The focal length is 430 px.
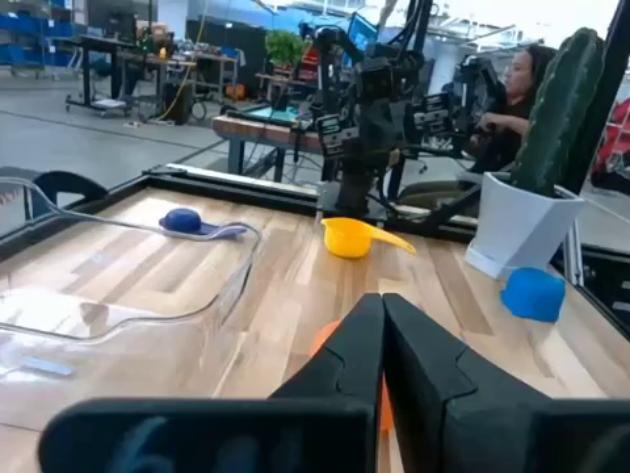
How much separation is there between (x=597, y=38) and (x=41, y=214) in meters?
0.735

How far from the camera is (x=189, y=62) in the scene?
5.008 m

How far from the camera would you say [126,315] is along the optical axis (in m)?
0.410

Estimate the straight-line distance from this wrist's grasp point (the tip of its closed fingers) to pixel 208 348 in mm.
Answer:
306

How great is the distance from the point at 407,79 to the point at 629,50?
0.357 metres

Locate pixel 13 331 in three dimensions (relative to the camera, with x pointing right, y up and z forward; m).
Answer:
(-0.249, -0.079, 0.369)

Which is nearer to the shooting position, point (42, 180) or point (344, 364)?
point (344, 364)

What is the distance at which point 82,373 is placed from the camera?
33.3cm

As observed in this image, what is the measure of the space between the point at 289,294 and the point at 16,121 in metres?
5.318

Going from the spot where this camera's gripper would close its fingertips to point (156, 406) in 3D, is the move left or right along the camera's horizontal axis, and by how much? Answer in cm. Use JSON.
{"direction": "left", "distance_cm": 3.1}

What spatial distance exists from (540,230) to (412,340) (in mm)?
582

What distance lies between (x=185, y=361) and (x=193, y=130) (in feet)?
17.727

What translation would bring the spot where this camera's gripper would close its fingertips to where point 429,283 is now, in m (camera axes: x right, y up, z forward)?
(0.140, -0.044, 0.466)

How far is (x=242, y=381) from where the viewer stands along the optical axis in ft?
1.146

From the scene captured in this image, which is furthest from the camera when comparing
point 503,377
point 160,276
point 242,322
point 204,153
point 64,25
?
point 64,25

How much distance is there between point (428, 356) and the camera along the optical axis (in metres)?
0.070

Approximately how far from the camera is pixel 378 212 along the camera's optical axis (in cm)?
76.7

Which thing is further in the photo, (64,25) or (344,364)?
(64,25)

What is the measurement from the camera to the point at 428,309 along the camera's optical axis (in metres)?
0.505

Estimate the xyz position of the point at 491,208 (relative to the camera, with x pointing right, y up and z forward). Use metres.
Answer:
(0.264, 0.042, 0.615)

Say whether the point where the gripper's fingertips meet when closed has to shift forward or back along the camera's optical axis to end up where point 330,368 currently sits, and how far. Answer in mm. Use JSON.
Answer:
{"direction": "back", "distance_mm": 43}

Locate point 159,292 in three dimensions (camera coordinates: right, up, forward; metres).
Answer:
(-0.162, -0.059, 0.458)

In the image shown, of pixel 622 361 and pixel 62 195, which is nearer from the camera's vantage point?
pixel 622 361

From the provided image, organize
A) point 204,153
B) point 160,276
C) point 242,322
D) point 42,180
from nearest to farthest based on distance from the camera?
point 242,322, point 160,276, point 42,180, point 204,153

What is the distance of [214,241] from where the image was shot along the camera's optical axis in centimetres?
60.6

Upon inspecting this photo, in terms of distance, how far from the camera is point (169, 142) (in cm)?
485.3

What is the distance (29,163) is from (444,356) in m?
4.170
